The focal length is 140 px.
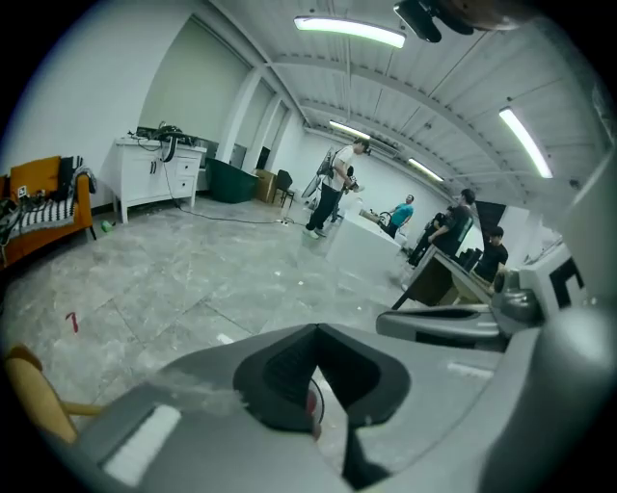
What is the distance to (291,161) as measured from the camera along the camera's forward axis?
172.12 inches

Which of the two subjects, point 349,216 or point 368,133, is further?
point 368,133

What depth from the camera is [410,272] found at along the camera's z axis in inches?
108.57

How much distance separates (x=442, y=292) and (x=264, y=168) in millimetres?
4600

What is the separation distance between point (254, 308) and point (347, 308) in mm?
726

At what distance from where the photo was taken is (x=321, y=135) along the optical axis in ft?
12.645

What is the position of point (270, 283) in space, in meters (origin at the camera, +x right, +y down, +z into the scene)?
(-0.323, 0.242, 1.065)

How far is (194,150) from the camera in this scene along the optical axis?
3.937ft

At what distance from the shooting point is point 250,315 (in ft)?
2.530

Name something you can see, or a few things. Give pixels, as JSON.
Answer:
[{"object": "white cabinet", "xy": [159, 173]}]

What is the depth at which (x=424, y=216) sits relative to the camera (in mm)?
4280

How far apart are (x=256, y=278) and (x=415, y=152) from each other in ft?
14.015

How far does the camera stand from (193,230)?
119.7cm

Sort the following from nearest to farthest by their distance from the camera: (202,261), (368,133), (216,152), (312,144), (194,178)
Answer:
1. (202,261)
2. (194,178)
3. (216,152)
4. (368,133)
5. (312,144)

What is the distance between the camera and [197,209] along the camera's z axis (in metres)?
1.586

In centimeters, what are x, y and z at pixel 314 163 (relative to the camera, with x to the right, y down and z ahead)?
(5.5, -291.5, 433.8)

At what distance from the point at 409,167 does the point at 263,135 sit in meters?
4.309

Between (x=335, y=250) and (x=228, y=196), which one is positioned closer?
(x=335, y=250)
